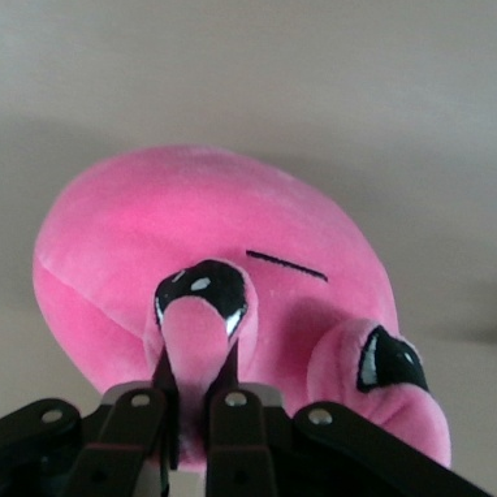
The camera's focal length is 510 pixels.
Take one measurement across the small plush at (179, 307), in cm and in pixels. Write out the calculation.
Physical size ≈ 14.5 cm
Edge pixels: (42, 309), (393, 304)
Apparent size = sqrt((393 - 42)^2 + (309 - 304)^2) = 351 px
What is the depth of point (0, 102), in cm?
40.1
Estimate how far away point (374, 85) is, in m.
0.44
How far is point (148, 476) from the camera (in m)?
0.10
